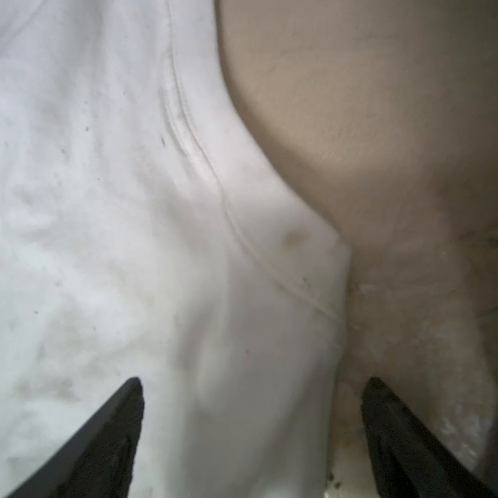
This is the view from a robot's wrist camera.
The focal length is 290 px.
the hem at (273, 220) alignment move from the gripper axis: right: 0.01 meters, up: 0.04 meters
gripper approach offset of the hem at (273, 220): 0.04 meters
